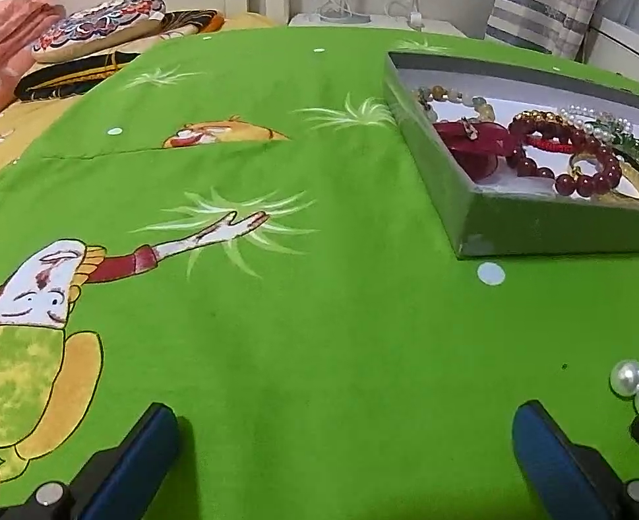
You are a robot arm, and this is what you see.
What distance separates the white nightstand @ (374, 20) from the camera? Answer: 108.2 cm
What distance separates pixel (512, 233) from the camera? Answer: 15.1 cm
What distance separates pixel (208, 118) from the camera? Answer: 24.9 cm
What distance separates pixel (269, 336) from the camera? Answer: 13.6 cm
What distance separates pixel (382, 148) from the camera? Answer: 22.1 cm
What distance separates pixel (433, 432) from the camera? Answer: 11.1 cm
